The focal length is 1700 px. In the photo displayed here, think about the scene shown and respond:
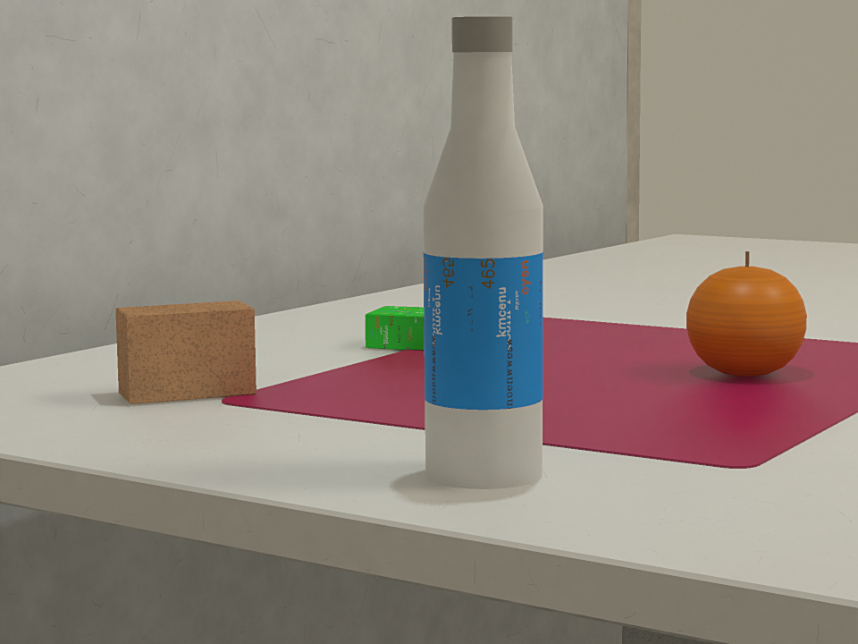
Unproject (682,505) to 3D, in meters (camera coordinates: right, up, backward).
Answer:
(0.120, -0.087, -0.808)

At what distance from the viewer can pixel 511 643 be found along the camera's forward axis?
78.06 inches

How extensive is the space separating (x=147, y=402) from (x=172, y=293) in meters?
0.405

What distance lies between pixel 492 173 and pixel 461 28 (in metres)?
0.073

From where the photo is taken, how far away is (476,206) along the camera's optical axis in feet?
2.700

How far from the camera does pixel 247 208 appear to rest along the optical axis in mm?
1527

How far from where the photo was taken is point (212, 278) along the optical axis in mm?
1495

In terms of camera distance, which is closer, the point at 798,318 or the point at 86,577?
the point at 798,318

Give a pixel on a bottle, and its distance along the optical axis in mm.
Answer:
(483, 279), 827 mm

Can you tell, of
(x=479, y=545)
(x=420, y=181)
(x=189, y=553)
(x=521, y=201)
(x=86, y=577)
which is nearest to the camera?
(x=479, y=545)

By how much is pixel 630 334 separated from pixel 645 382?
20.2 cm

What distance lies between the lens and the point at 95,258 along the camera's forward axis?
1374 millimetres

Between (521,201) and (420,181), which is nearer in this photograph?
(521,201)

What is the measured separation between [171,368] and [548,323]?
40.4 centimetres

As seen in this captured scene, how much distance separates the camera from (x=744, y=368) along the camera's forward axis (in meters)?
1.108

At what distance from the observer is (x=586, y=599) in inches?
28.73

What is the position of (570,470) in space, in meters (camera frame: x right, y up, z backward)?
(0.073, -0.077, -0.879)

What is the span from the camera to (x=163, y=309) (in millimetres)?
1072
